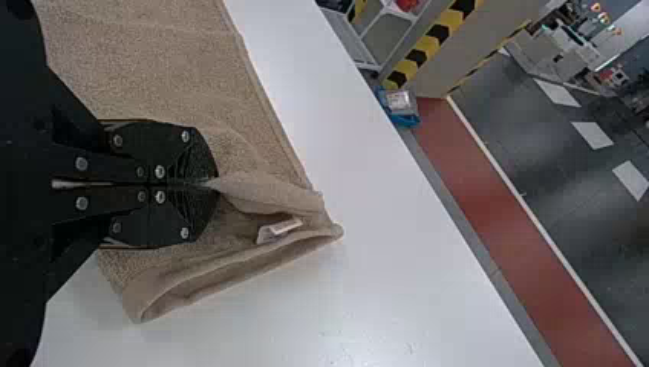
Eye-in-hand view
Between point (150, 297) and the small white label at (280, 230), the one that comes first in depth is point (150, 297).
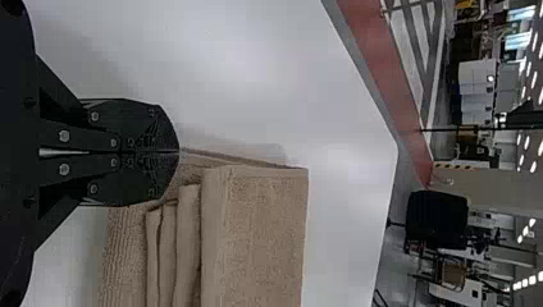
Between point (366, 39) and the towel at (256, 237), the one that comes first in depth is the towel at (256, 237).
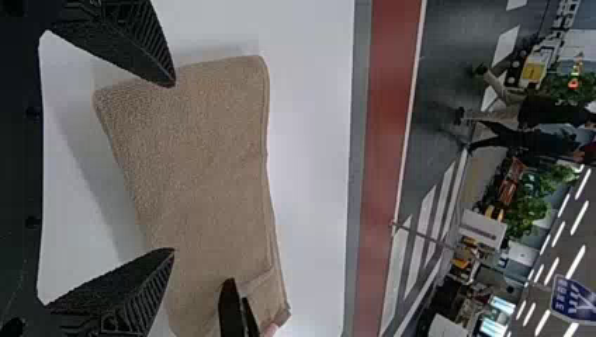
Between the towel at (204, 162) and point (481, 302), the one that comes first in depth is the towel at (204, 162).
